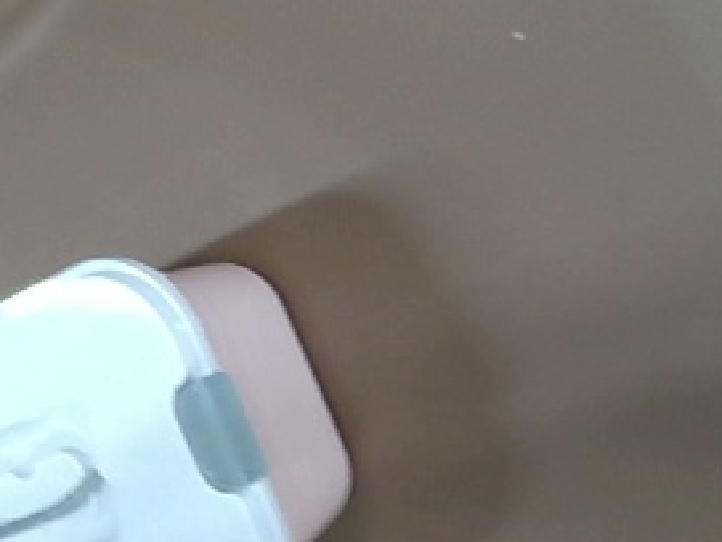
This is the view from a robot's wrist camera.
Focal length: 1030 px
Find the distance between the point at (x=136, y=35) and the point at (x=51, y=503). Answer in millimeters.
322 mm.
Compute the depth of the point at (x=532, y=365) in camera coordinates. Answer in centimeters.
63.3 cm.
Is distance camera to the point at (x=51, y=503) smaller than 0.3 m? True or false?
False.
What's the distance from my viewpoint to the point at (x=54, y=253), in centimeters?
79.1 cm.
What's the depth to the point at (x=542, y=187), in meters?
0.611 m.
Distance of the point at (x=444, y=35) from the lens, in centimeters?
62.3 cm.
